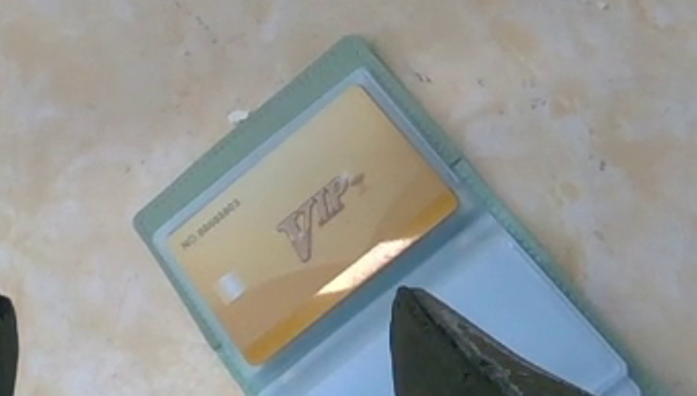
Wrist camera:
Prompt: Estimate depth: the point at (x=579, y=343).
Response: It's about 26.8 cm away.

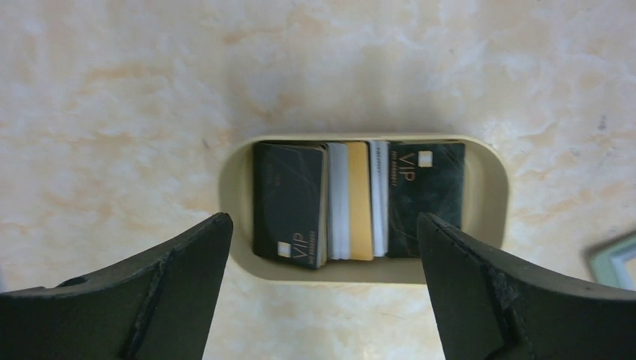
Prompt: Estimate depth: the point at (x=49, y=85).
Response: It's about 25.1 cm away.

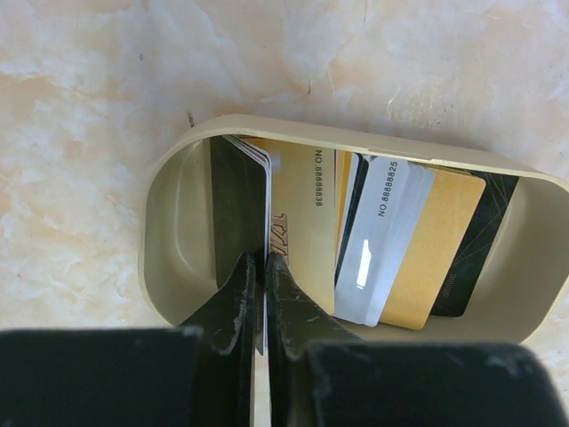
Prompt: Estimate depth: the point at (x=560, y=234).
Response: It's about 17.7 cm away.

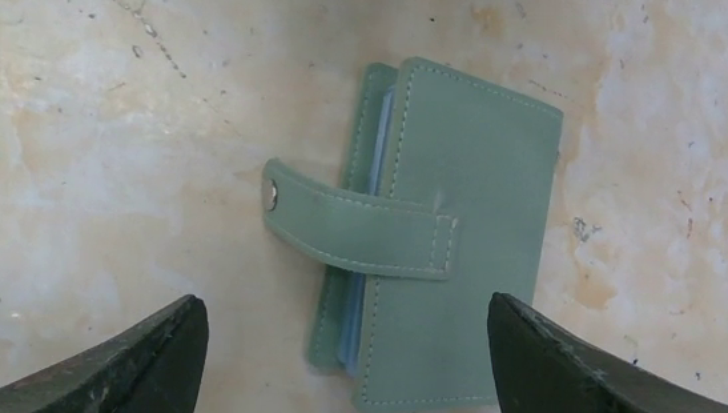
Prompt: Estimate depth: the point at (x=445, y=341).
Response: It's about 18.2 cm away.

